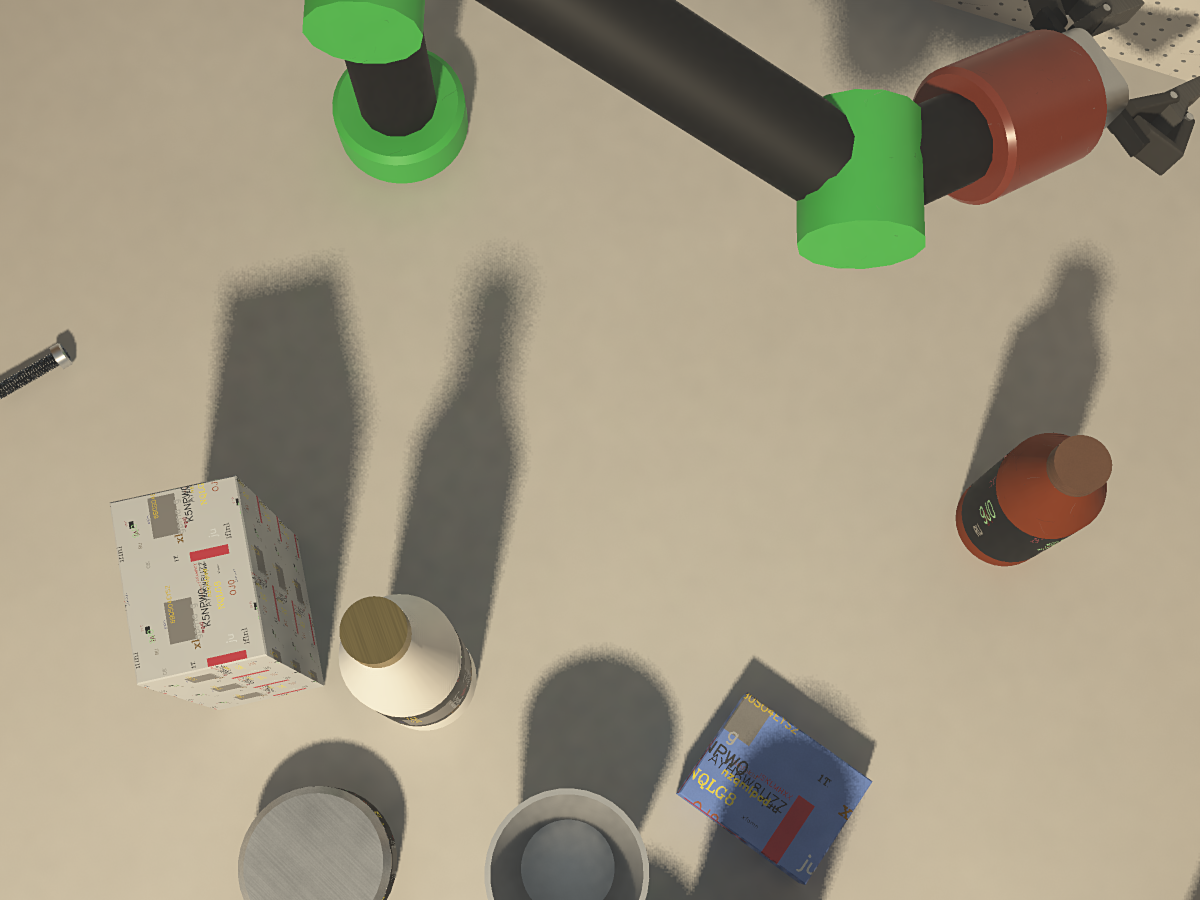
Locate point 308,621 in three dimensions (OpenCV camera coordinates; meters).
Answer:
(-0.171, 0.101, 0.857)

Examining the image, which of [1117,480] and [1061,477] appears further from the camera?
[1117,480]

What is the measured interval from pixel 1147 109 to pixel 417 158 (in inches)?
16.91

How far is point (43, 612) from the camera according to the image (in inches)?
34.35

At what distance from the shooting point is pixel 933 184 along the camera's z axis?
28.88 inches

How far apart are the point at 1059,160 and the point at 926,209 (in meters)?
0.18

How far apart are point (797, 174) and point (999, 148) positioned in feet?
0.38

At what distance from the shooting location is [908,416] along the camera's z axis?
35.86 inches

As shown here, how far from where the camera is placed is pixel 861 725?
0.86 metres

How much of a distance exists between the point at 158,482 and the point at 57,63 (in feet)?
0.97

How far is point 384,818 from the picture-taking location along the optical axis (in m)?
0.84

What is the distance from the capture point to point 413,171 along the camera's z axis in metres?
0.93

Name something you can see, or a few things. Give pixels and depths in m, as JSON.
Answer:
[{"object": "bottle", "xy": [1034, 498], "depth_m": 0.777}, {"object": "bolt", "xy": [36, 370], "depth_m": 0.898}]

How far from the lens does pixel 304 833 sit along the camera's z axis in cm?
81.0

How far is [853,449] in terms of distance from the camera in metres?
0.91

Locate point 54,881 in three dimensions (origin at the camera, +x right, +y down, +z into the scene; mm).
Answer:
(-312, 247, 835)

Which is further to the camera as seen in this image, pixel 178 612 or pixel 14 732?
pixel 14 732

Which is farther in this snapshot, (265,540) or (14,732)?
(14,732)
